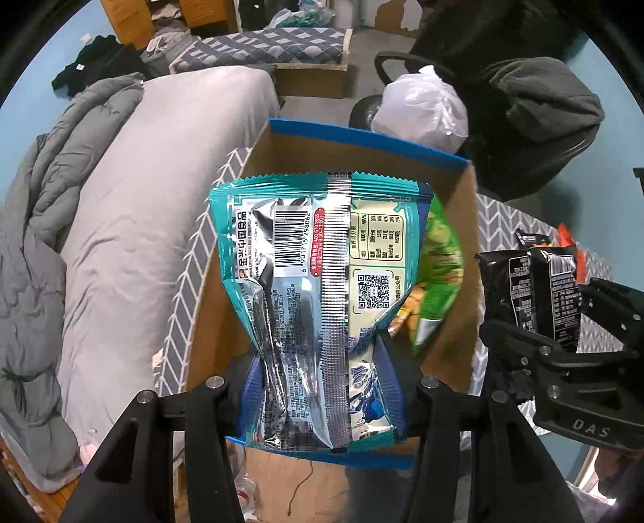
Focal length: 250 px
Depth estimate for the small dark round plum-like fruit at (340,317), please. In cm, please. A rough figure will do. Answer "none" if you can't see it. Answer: none
What is the true 3D distance from the grey bed at (133,201) to the spot at pixel (340,328)? In cm, please. A rough figure will do. Answer "none" if you can't see it. Answer: 83 centimeters.
Tell me how far into the scene the spot at pixel (503,242) sits, measured from the camera. In cm, please. A rough figure will do. Answer: 31 centimeters.
Can the camera see the teal bag right now? Answer yes or no. Answer: Yes.
